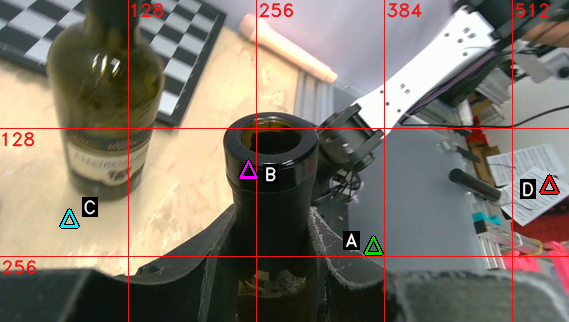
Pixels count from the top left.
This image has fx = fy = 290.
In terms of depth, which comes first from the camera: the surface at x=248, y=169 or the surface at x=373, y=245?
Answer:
surface at x=248, y=169
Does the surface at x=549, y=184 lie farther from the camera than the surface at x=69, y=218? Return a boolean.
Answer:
true
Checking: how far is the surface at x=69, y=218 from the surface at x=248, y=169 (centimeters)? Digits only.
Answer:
32.8
